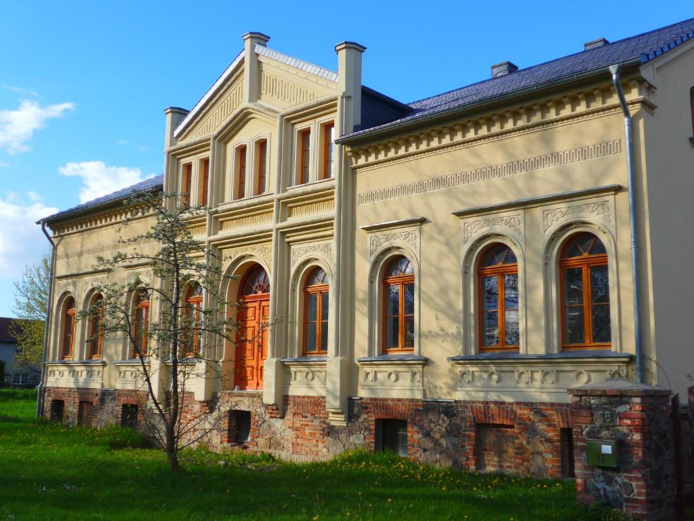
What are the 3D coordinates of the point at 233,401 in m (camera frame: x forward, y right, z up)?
(18.02, -2.73, -3.38)

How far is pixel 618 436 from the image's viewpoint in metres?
9.13

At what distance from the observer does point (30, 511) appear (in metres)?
10.0

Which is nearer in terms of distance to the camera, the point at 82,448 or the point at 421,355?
the point at 421,355

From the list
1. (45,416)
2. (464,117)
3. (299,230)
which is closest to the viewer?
(464,117)

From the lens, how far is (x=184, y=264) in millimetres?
13430

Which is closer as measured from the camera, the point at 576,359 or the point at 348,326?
the point at 576,359

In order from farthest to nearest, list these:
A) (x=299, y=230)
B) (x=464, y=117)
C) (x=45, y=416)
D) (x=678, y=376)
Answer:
(x=45, y=416), (x=299, y=230), (x=464, y=117), (x=678, y=376)

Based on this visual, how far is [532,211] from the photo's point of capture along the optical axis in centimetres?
1342

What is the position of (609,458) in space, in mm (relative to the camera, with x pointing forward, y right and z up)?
(9016, 3156, -2374)

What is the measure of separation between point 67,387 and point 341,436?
11.8m

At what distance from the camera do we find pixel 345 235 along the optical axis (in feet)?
53.2

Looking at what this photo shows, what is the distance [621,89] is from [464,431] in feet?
21.1

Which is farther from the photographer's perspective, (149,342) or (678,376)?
(149,342)

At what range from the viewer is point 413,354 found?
1489 centimetres

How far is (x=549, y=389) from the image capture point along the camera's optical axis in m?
12.6

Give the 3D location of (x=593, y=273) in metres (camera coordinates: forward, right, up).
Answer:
(12.73, 4.18, -0.21)

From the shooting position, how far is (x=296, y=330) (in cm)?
1714

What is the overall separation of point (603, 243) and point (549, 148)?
1995mm

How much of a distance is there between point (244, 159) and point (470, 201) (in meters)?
7.36

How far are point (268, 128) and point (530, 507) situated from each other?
11.8 metres

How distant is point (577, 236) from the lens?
13.0 meters

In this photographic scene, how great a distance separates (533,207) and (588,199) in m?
1.05
